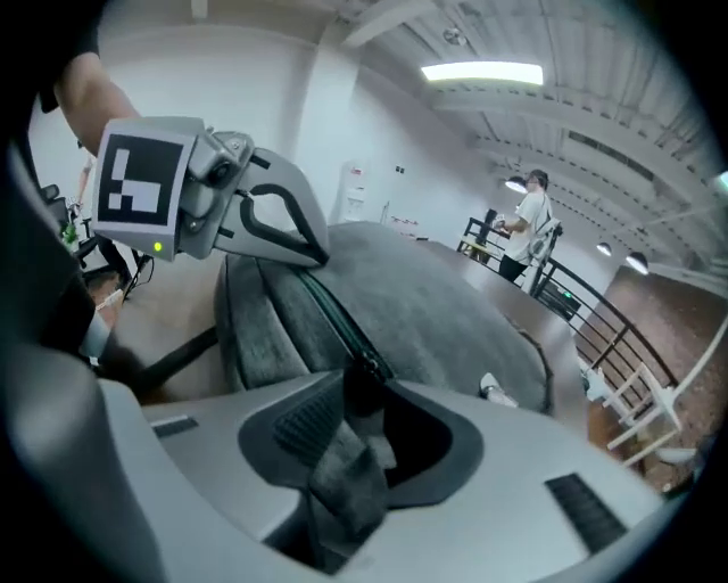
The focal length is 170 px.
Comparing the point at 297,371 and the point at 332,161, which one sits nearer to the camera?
the point at 297,371

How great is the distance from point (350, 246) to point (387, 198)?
114.68 inches

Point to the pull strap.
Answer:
[348, 479]

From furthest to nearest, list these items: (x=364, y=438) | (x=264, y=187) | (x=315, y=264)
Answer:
1. (x=315, y=264)
2. (x=264, y=187)
3. (x=364, y=438)

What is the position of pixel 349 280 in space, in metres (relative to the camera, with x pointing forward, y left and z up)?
(0.156, 0.013, 0.007)

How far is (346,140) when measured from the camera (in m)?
1.868

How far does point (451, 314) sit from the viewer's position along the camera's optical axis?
147 millimetres

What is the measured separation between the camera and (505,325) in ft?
0.516

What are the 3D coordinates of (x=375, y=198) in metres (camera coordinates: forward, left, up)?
(2.592, -0.183, 1.451)

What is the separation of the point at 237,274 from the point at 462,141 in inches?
183.80

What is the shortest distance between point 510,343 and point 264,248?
25.3 cm

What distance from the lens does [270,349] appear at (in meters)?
0.109

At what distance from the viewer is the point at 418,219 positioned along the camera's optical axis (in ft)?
10.517

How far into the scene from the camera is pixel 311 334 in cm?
11.5

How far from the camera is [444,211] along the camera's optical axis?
11.178 ft

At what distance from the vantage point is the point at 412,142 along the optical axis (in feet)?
7.701

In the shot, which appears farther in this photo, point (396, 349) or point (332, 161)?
point (332, 161)

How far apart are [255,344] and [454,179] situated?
4.362 meters
